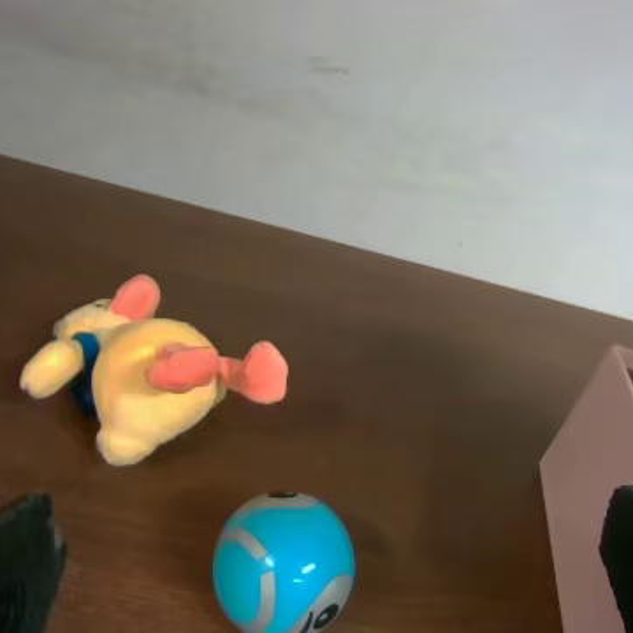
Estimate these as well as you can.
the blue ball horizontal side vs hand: left
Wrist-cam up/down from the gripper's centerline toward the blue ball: down
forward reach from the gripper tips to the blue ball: 8 cm
